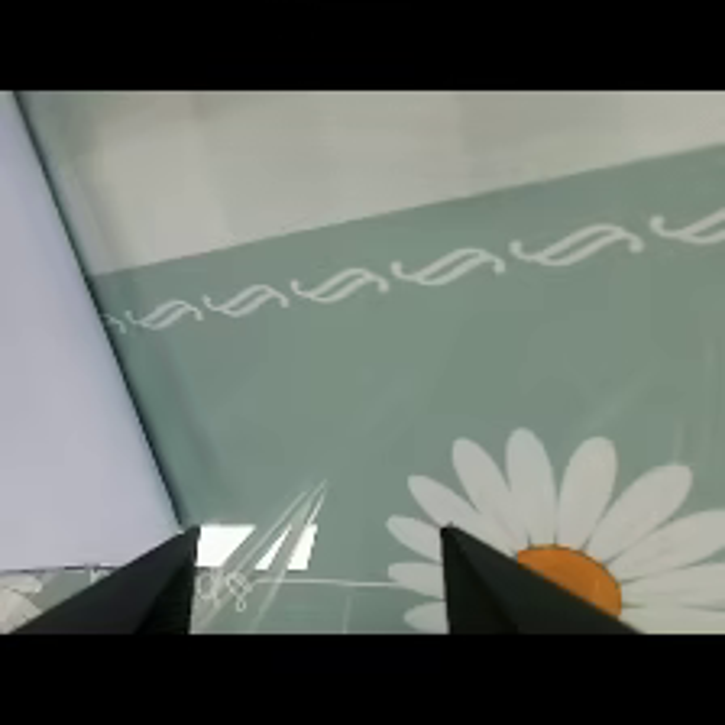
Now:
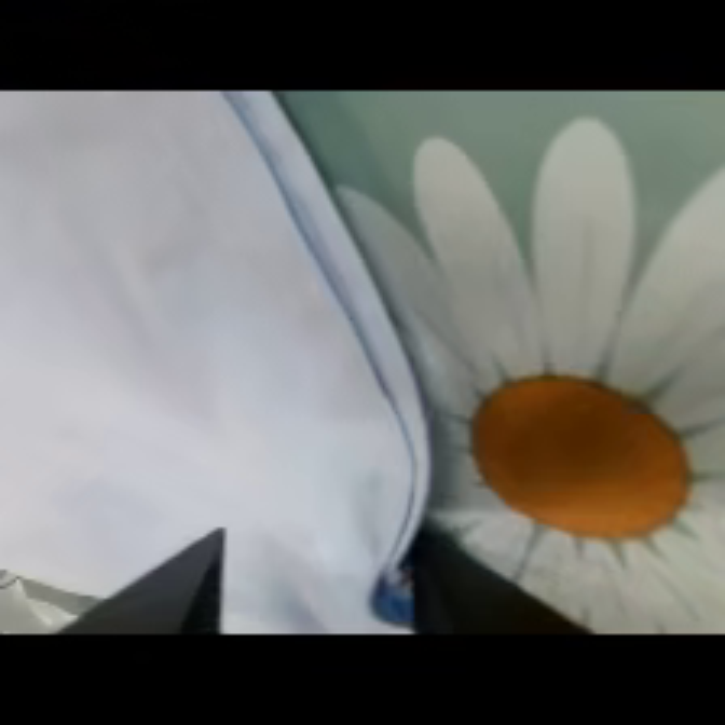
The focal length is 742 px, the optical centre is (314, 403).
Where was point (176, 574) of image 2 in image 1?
on the gripper
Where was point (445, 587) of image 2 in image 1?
on the gripper
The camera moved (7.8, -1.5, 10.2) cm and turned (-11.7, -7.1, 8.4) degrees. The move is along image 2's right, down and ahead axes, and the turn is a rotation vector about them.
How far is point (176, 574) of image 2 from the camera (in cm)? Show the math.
Match in image 1: it moves with the camera, so can't triangulate
Estimated depth ≈ 15.9 cm
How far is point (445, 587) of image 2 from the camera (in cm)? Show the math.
Match in image 1: it moves with the camera, so can't triangulate
Estimated depth ≈ 16.1 cm
